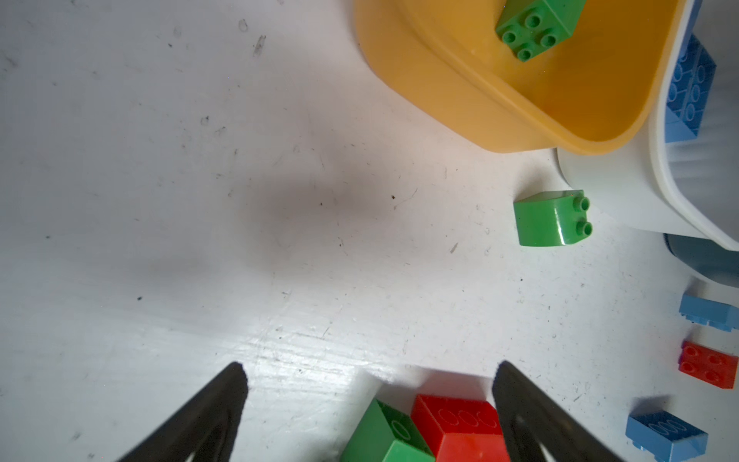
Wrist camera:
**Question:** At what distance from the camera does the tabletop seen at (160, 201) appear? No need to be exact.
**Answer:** 5 in

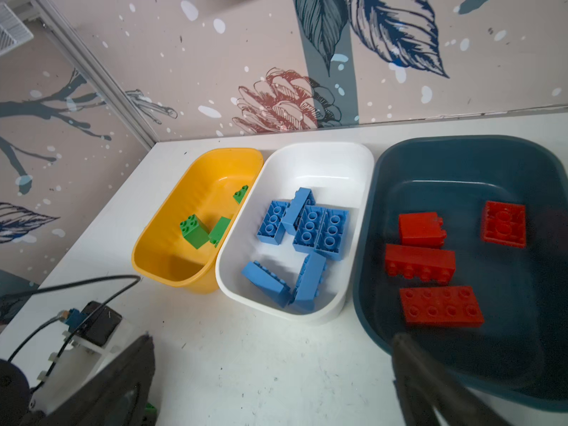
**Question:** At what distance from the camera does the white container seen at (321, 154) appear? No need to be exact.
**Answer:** 15 in

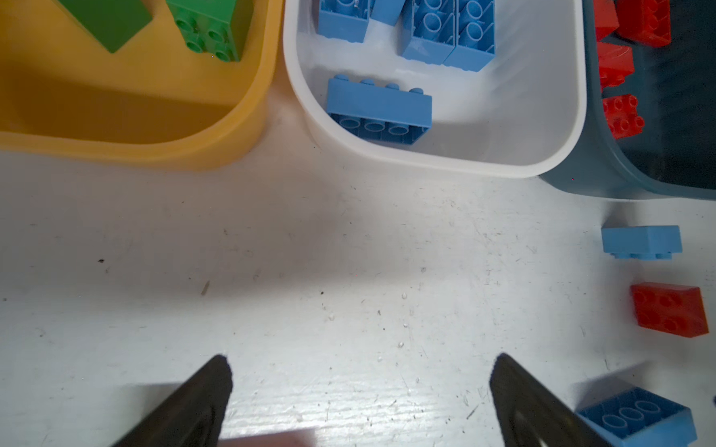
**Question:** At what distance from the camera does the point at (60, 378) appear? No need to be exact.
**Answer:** 6 in

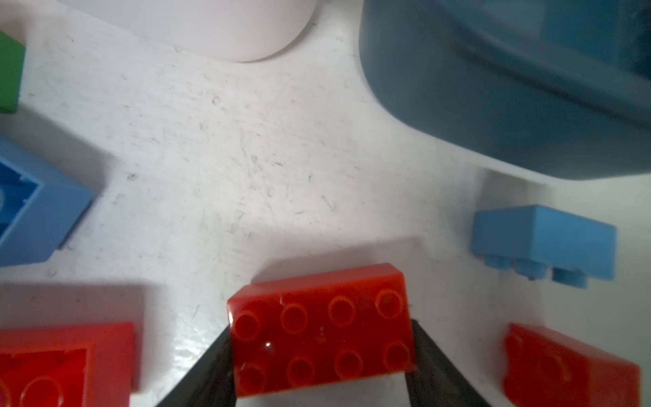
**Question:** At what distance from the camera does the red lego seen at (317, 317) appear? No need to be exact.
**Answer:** 3 in

